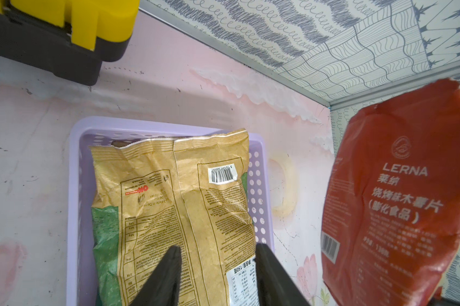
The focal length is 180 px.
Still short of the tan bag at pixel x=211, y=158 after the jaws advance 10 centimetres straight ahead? Yep.
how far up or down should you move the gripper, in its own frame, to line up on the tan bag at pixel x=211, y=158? Down by 3.2 centimetres.
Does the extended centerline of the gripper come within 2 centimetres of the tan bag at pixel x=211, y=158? Nope.
